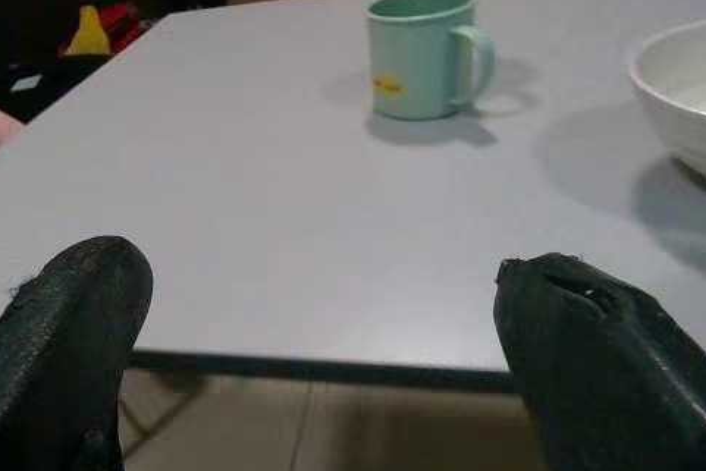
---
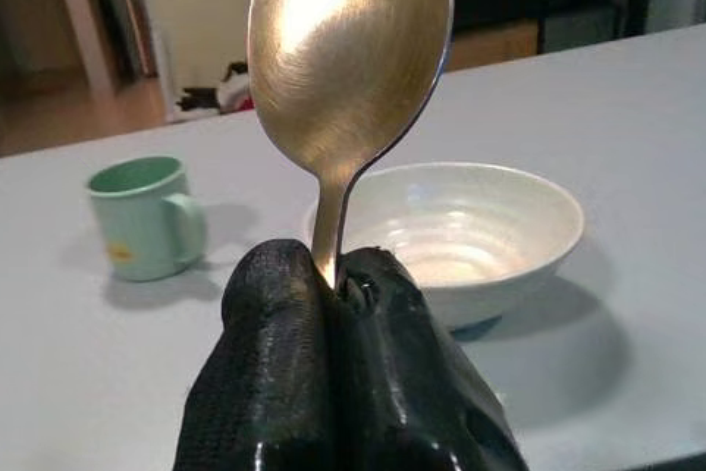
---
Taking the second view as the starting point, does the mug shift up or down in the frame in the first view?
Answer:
Up
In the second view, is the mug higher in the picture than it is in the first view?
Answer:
No
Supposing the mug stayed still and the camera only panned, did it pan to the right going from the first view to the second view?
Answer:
Yes
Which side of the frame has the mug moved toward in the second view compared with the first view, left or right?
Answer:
Left
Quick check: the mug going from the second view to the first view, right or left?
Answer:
Right
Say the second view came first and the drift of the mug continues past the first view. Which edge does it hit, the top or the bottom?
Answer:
The top
